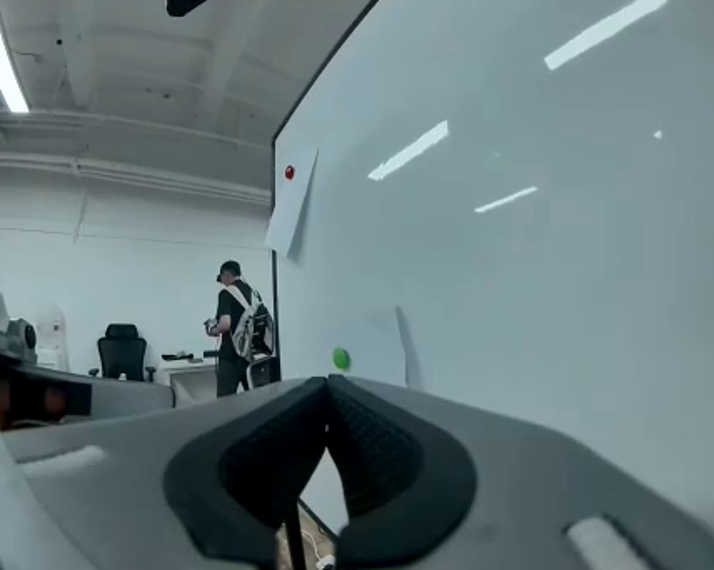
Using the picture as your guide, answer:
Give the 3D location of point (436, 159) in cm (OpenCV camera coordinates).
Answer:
(8.0, -12.1, 22.5)

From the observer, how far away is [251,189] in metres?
2.877

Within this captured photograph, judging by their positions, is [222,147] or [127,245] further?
[222,147]

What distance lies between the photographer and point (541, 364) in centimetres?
16.4

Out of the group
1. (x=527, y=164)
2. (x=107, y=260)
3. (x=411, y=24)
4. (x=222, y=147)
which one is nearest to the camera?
(x=527, y=164)

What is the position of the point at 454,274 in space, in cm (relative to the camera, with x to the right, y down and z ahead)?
(8.6, -0.8, 22.0)

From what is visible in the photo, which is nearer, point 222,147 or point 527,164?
point 527,164

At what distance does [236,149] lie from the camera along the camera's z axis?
2784mm

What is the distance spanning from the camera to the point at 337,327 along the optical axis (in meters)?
0.359

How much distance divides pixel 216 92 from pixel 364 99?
10.124 feet

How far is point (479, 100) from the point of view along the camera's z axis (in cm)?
18.2

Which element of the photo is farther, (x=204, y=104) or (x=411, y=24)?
(x=204, y=104)

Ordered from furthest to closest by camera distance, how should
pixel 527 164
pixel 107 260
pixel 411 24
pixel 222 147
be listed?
1. pixel 222 147
2. pixel 107 260
3. pixel 411 24
4. pixel 527 164

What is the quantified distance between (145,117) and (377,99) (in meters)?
3.593

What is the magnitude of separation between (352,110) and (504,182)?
25.9cm

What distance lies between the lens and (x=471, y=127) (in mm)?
193

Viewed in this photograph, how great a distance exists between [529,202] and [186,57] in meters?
3.187

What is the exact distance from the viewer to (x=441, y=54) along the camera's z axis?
7.87 inches

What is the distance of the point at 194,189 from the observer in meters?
2.434

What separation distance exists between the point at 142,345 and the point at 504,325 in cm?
286.1

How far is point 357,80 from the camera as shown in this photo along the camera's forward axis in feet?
1.006

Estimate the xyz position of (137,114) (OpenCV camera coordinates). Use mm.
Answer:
(-2609, -2003, 1922)

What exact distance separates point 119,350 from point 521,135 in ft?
9.679
